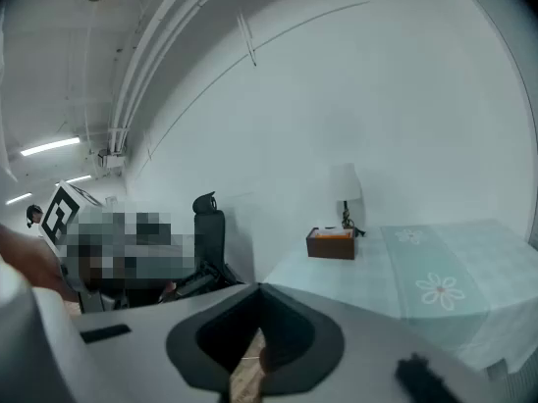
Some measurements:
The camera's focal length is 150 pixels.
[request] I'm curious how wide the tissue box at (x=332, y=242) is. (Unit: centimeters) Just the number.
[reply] 13
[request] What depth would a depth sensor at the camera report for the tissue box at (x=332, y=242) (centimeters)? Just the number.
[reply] 56
